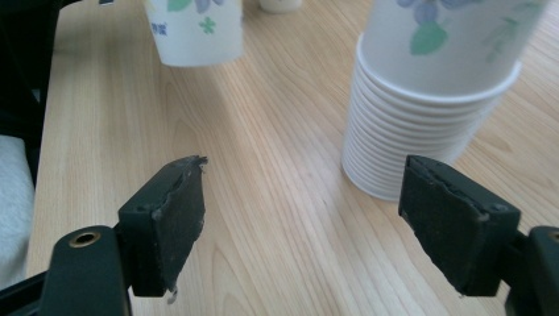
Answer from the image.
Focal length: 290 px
Question: Work out how far point 115,74 is from the camera's viewpoint. Give it in m.
Answer: 0.310

Question: Work out how far point 386,196 is from the camera's viewpoint. Give it in m.
Answer: 0.193

Question: Work out how far point 531,144 is from the camera's viewpoint. Give it in m.
Answer: 0.210

Question: Work out how far point 197,266 is from the camera's viewpoint. Give it in m.
Answer: 0.183

Question: Work out how far point 49,235 is from the camera's viewpoint. Give it in m.
Answer: 0.208

Question: Work out how far point 156,153 is from the camera's viewpoint. Give it in m.
Answer: 0.241

Question: What distance separates point 496,63 from the camera in m?
Answer: 0.109

